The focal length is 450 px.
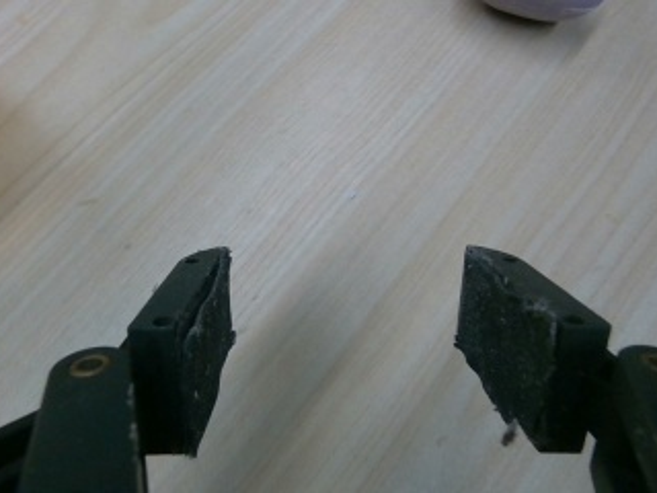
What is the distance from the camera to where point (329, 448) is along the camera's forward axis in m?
0.131

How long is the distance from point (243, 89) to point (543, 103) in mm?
112

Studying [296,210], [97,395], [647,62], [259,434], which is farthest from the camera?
[647,62]

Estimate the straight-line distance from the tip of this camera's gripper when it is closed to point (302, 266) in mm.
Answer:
34

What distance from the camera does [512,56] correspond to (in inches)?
6.87

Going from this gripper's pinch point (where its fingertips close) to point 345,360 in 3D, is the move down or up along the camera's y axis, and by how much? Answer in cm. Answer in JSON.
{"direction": "down", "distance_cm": 2.8}

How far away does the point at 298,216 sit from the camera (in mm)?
150

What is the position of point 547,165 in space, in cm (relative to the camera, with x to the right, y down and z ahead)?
(7.8, -2.9, 16.2)

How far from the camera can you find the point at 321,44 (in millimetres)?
171

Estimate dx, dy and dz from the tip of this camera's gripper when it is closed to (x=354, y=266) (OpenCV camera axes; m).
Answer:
(0.003, -0.001, 0.033)

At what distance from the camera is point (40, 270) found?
0.139m

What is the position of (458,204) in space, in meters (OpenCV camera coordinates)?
(0.045, -0.014, 0.155)

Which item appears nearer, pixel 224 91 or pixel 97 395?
pixel 97 395

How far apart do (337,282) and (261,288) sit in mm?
25

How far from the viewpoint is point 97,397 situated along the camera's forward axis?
0.059m

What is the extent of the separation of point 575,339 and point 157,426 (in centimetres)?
6.6

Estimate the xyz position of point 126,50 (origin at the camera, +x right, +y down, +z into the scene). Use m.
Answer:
(-0.076, -0.074, 0.164)

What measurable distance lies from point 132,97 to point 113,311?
0.078m

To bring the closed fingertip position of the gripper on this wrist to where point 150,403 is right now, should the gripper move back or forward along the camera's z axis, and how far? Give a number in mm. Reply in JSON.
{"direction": "back", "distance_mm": 45}

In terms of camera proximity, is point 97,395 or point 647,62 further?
point 647,62

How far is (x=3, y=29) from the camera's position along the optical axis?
0.163 metres

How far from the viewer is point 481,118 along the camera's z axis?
0.543 feet

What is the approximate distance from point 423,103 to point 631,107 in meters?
0.079

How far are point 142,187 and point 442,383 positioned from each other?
0.383 feet

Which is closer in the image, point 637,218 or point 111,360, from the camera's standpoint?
point 111,360

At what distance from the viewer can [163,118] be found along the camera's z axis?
157 mm

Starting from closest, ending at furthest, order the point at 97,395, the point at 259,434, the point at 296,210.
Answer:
the point at 97,395
the point at 259,434
the point at 296,210
